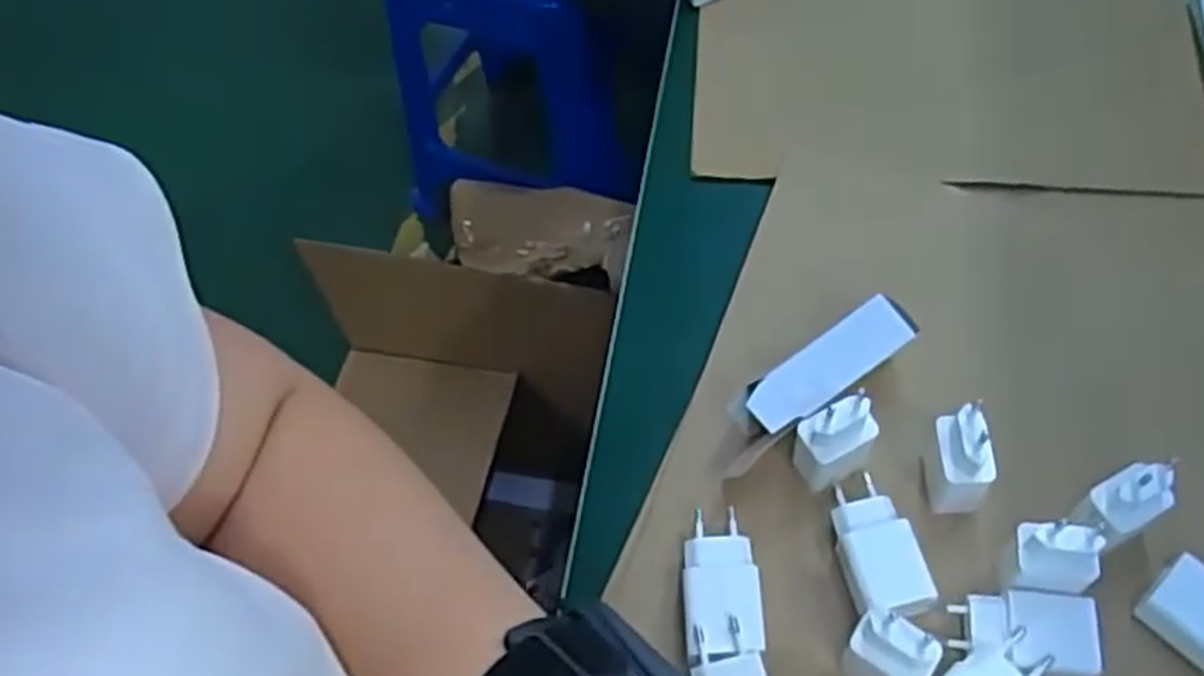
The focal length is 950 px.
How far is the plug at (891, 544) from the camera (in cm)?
50.6
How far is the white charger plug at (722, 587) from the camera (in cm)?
49.2
